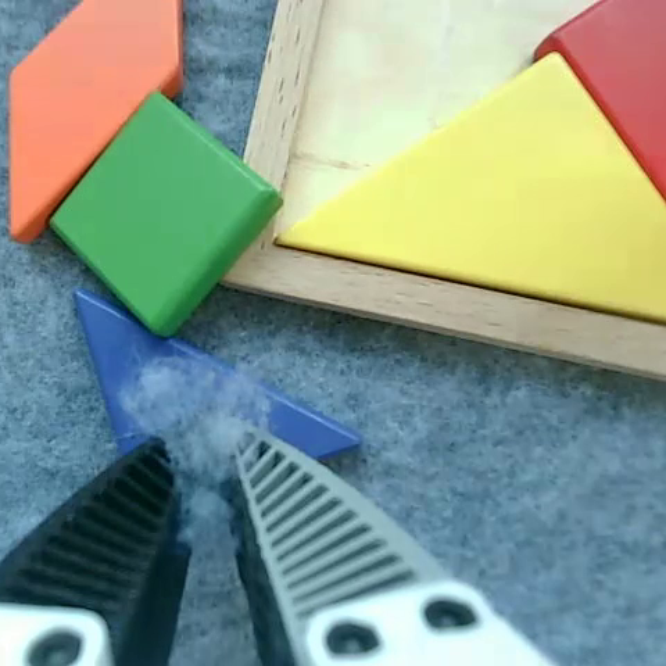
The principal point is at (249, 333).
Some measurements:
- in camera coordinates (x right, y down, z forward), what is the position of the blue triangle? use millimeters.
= (-25, 2, 124)
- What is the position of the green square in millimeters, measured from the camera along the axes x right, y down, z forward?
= (-15, -24, 119)
